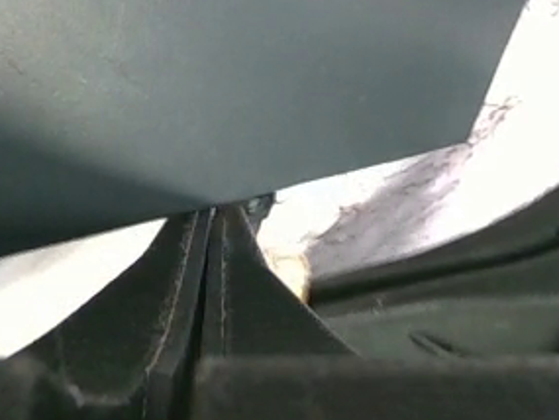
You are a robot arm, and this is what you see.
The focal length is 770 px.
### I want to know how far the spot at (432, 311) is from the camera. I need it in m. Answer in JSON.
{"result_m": 0.209}

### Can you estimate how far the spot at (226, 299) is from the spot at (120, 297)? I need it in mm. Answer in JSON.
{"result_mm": 13}

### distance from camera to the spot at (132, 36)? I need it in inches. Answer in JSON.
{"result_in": 3.8}

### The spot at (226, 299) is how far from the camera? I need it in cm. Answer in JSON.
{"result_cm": 9.4}

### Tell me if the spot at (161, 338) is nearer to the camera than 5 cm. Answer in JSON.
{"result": false}

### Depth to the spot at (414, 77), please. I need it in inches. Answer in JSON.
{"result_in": 6.5}

